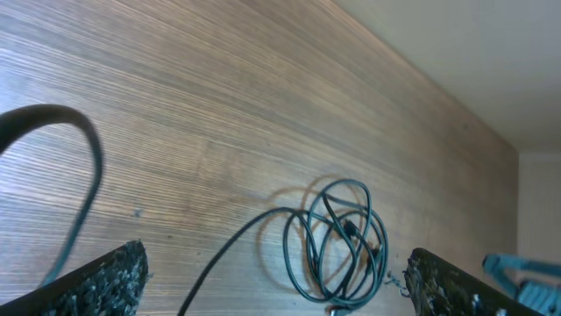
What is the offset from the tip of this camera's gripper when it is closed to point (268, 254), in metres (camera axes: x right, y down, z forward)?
(-0.015, 0.087, 0.263)

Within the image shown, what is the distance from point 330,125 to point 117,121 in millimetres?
284

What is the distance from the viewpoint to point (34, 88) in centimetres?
24.2

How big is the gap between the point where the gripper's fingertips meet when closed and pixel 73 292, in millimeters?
56

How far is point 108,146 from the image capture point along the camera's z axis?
0.27 meters

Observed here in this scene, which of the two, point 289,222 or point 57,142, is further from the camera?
point 289,222

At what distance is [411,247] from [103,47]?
0.56 m

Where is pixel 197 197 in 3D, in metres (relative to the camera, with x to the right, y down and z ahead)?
(-0.092, 0.042, 0.313)

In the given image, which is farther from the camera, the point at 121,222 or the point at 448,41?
the point at 448,41

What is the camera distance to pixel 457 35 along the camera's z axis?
478 millimetres

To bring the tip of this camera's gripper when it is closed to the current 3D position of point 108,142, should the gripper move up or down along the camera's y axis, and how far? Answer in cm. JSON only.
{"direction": "up", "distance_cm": 4.9}

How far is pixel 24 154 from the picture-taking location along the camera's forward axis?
0.23 m

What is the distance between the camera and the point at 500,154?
788 mm

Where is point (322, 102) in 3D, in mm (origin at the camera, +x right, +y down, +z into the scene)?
(62, -85, 426)

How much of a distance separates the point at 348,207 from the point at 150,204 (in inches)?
11.23

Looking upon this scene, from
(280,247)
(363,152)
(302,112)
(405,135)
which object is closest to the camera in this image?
(280,247)

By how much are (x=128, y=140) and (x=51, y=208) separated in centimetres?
8.6

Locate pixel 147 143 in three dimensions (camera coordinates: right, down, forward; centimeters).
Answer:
(-13.6, -1.6, 28.9)

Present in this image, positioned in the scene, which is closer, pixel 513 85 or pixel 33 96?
pixel 33 96

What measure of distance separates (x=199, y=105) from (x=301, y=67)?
16.5 cm

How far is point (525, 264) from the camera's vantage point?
23.9 cm

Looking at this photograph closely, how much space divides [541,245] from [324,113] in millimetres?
792

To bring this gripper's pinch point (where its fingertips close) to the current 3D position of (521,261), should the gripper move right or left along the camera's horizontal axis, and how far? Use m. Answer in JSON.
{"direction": "right", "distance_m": 0.208}

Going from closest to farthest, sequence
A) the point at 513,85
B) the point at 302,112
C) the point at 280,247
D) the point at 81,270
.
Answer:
1. the point at 81,270
2. the point at 280,247
3. the point at 302,112
4. the point at 513,85

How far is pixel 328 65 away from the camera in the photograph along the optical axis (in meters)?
0.44

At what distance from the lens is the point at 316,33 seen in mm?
429

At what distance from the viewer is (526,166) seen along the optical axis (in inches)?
33.53
